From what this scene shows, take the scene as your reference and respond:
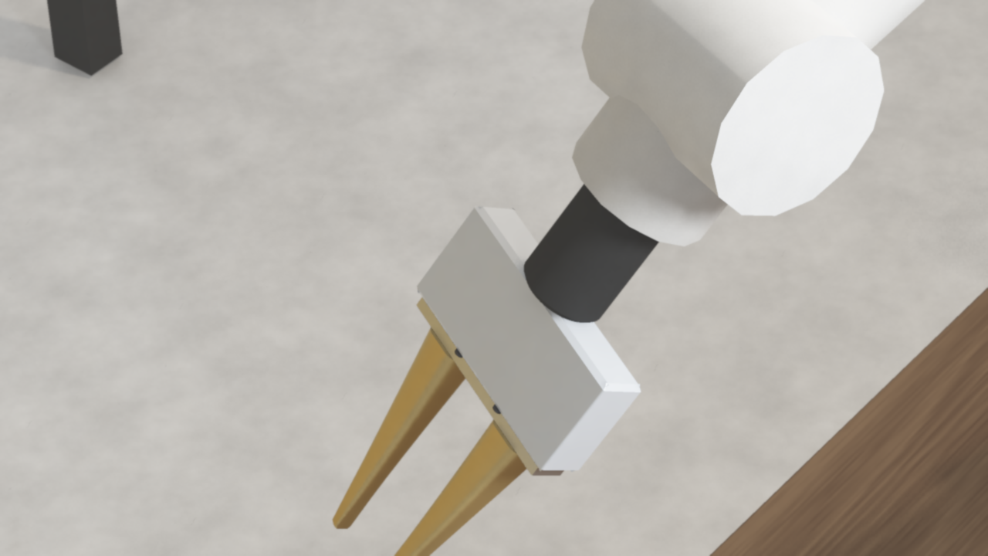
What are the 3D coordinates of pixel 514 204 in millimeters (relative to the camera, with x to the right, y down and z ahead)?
(18, -65, 3000)

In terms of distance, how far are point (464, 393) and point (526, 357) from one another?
136.0cm

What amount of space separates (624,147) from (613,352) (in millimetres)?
101

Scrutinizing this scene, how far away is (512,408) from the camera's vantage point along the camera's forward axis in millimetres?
1464

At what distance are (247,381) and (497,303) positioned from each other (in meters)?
1.38

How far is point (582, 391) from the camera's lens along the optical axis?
143.6cm

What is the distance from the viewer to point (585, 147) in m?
1.42

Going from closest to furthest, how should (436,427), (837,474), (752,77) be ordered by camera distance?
1. (752,77)
2. (837,474)
3. (436,427)

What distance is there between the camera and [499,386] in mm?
1469

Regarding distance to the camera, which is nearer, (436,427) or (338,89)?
(436,427)

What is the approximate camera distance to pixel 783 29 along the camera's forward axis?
135.2 centimetres

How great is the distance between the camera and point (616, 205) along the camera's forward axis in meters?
1.41

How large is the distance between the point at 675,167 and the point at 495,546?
1320 mm

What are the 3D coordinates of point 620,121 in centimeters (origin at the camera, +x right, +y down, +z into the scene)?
(5.2, -6.4, 140.1)

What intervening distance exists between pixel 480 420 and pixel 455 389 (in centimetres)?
128.3

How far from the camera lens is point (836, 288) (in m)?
2.91

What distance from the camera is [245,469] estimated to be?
275.6 centimetres

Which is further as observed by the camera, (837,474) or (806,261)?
(806,261)

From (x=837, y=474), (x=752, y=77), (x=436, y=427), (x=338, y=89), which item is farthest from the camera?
(x=338, y=89)

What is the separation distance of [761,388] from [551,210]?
11.38 inches

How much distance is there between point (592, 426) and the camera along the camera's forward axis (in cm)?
144.5

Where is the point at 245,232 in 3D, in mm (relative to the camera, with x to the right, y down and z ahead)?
(-218, -40, 2980)

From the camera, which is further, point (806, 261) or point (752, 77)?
point (806, 261)
